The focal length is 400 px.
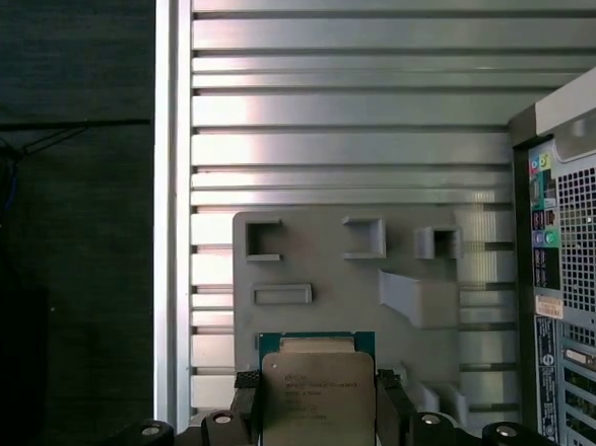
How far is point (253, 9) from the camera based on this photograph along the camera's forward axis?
0.415 metres

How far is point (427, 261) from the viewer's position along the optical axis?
1.295ft

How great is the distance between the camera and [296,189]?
0.404 meters

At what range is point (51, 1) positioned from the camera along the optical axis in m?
1.296

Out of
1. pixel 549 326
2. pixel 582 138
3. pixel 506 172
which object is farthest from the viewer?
pixel 506 172

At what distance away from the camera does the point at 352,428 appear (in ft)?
0.486

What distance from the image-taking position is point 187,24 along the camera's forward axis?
1.348ft

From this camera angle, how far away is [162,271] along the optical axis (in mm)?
395

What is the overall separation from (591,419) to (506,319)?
3.99 inches

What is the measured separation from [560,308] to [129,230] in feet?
3.819

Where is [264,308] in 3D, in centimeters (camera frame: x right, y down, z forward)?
(-3.2, 8.3, 38.7)

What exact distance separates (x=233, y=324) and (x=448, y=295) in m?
0.219

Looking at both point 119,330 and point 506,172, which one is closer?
point 506,172

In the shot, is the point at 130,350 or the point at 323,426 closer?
the point at 323,426

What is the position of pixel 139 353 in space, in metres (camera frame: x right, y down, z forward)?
(-0.482, 0.397, 1.208)

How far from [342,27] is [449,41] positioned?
0.361 feet

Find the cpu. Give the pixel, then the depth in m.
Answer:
(316, 402), 0.149 m

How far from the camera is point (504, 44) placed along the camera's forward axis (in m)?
0.414
